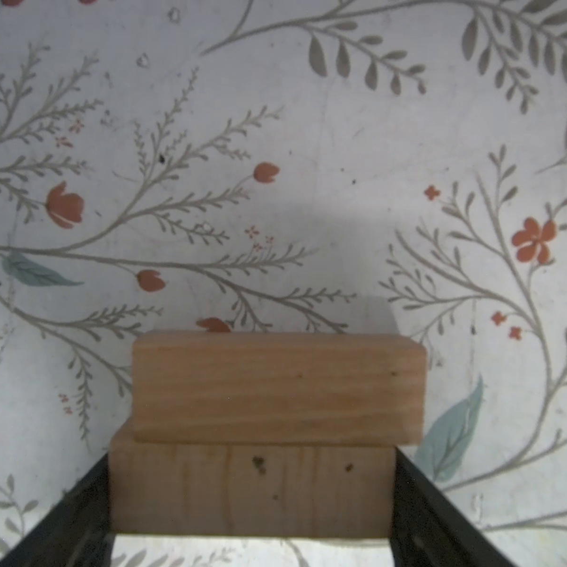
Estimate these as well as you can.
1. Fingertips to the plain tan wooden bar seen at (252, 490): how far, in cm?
1.2cm
